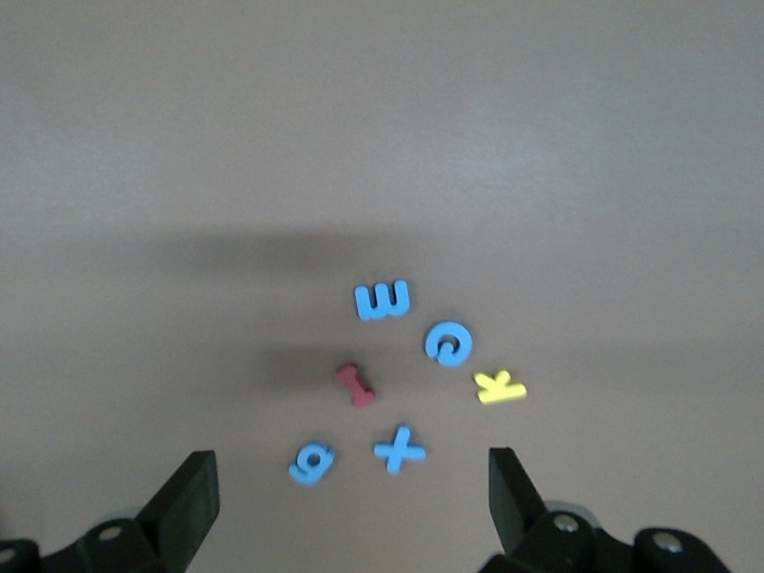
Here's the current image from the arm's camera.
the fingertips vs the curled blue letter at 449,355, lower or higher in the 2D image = lower
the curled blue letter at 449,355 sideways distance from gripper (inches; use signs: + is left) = -2
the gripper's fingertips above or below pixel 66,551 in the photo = above
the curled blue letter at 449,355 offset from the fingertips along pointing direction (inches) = 6
